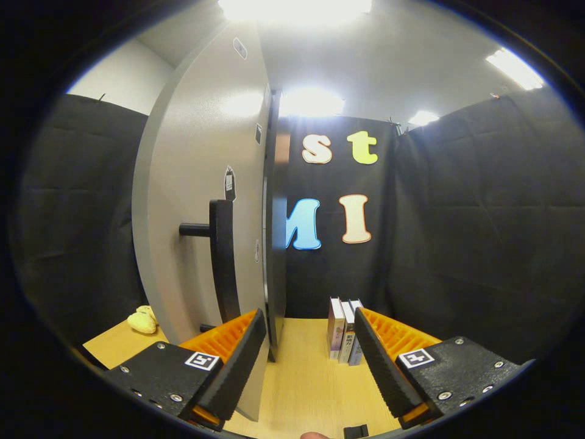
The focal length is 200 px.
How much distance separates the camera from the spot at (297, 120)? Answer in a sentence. The picture puts the spot at (297, 120) at a depth of 112.7 cm.
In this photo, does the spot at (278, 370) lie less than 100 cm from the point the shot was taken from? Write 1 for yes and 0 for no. 1
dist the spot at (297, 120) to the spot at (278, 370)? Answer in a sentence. The vector from the spot at (297, 120) to the spot at (278, 370) has a length of 143.8 cm.
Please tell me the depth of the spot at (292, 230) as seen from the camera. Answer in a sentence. Seen from the camera, the spot at (292, 230) lies at a depth of 107.1 cm.
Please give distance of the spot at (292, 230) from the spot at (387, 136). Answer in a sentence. A string stretched from the spot at (292, 230) to the spot at (387, 136) would measure 92.4 cm.
